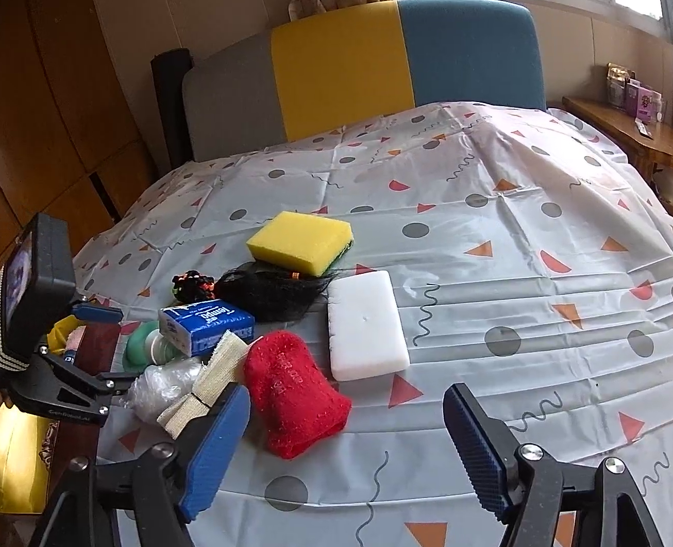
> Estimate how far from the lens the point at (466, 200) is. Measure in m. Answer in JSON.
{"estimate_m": 0.376}
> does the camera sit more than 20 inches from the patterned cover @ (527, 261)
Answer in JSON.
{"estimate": false}
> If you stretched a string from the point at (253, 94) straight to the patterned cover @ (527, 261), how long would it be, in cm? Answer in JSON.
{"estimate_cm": 89.6}
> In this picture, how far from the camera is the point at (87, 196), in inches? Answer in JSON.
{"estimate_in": 39.1}
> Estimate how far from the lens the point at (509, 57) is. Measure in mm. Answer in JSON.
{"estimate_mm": 601}
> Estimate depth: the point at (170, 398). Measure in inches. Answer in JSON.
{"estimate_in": 8.0}
